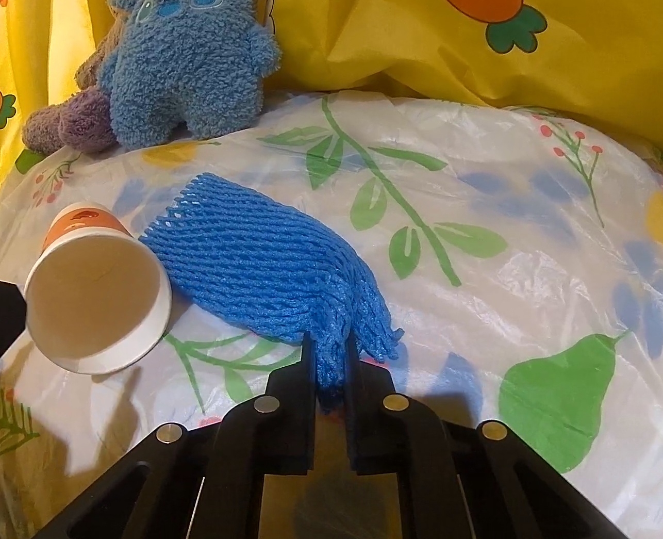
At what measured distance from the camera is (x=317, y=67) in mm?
240

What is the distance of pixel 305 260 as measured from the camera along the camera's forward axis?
12.6 cm

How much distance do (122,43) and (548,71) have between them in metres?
0.409

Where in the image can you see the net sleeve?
(262, 269)

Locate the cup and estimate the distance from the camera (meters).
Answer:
[98,300], 0.116 meters

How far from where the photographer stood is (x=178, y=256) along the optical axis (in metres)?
0.148

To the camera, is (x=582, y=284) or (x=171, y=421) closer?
(x=171, y=421)

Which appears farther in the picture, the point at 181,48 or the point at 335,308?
the point at 181,48

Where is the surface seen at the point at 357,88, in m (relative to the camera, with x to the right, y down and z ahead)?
(0.025, -0.170, 0.265)

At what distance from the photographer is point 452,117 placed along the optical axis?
22.8cm

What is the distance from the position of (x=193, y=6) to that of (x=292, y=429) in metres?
0.319

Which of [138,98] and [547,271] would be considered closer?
[547,271]

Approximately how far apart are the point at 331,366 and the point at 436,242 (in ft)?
0.326

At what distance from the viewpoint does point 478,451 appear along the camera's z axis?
6.2 cm

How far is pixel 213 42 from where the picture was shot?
21.1 centimetres

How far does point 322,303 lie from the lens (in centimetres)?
12.0

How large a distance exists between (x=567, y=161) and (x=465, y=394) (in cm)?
20.2

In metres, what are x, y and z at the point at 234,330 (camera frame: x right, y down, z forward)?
(-0.045, 0.029, 0.142)

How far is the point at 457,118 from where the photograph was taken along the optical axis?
227 mm
